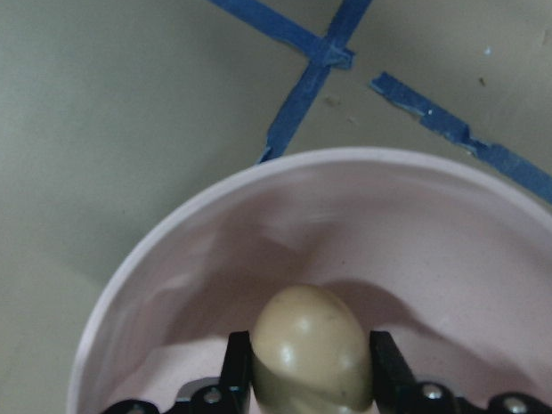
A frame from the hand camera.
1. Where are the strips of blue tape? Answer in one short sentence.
The strips of blue tape are stuck on the flat grey surface.
2. Calculate the distance from point [523, 116] to the small tan-brown oval egg at [312, 345]. Give it in millimeters.
127 mm
3. Which is the more distant of the small tan-brown oval egg at [312, 345] and point [361, 100]?
point [361, 100]
4. If you measured straight from the round pink bowl at [434, 235] to point [537, 163] with a ruler, what would you get (millimeters)?
57 mm
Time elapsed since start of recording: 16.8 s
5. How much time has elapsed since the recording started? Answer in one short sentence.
16.8 seconds have elapsed since the recording started.
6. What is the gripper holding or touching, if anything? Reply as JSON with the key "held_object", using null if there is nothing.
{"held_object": "egg"}
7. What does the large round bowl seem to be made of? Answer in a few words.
Smooth, hard plastic or ceramic
